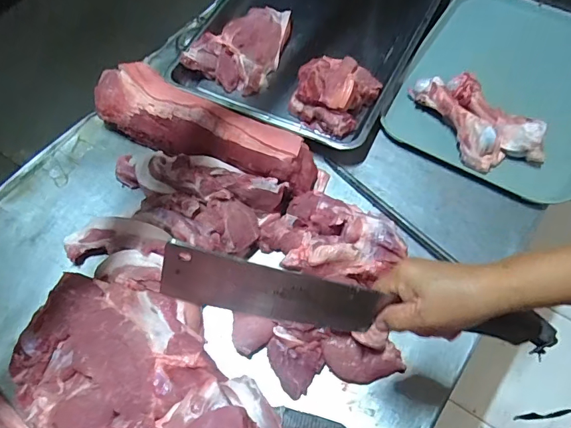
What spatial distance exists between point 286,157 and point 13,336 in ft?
1.596

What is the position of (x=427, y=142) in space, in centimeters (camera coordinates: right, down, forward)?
(24.2, -12.2, 78.8)

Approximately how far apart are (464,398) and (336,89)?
0.909m

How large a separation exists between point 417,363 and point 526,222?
293mm

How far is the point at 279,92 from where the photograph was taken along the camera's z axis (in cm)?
86.3

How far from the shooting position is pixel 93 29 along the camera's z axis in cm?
203.2

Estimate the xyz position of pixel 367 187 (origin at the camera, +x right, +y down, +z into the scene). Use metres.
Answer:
(0.134, -0.043, 0.746)

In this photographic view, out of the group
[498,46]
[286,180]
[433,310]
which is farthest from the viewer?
[498,46]

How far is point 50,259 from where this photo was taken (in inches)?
26.61

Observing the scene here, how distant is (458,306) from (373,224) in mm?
277

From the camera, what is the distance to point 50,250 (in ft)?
2.237

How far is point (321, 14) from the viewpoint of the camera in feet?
3.136

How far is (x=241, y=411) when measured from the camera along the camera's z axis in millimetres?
423

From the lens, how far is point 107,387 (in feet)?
1.687

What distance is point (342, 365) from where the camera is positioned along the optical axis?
586 millimetres

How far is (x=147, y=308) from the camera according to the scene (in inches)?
22.99

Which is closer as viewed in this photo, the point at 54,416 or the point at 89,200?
the point at 54,416

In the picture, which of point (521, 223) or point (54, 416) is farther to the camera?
point (521, 223)

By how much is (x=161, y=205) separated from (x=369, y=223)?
0.319m

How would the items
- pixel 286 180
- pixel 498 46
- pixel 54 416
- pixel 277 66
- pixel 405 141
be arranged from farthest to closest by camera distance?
pixel 498 46
pixel 277 66
pixel 405 141
pixel 286 180
pixel 54 416

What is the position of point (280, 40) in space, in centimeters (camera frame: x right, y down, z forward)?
(-1.2, -33.0, 86.5)

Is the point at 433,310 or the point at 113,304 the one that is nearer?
the point at 433,310

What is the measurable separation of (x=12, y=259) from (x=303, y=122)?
1.757 ft
